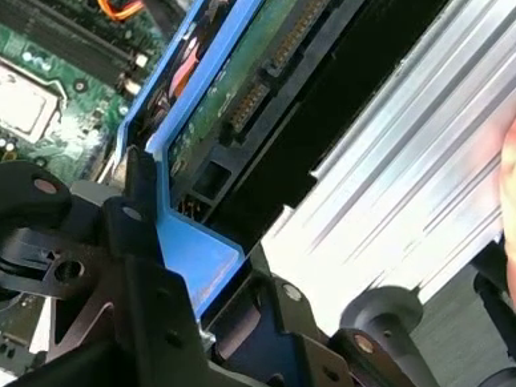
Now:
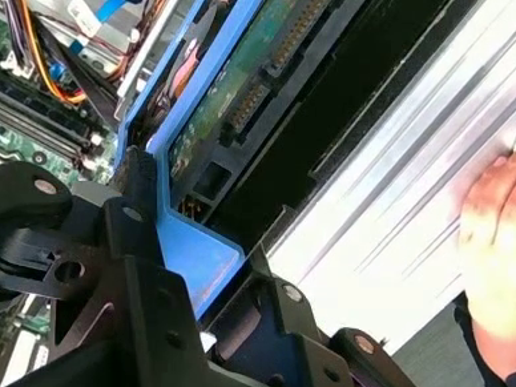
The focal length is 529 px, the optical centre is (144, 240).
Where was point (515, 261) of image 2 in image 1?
out of view
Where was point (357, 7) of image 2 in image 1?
moved
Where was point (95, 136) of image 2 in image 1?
[140, 57]
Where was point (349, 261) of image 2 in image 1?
[388, 199]
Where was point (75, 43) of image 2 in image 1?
out of view
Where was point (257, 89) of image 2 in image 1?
moved
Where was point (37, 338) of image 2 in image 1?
hidden
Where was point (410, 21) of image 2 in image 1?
moved
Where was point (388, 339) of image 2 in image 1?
[425, 284]
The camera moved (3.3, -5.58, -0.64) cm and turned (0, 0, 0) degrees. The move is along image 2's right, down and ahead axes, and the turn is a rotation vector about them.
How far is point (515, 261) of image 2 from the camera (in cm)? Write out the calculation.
Same point in image 1: out of view, so can't triangulate
Depth ≈ 40.2 cm
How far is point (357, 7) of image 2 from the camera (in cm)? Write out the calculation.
Same point in image 1: it moved, so can't triangulate
Depth ≈ 12.1 cm
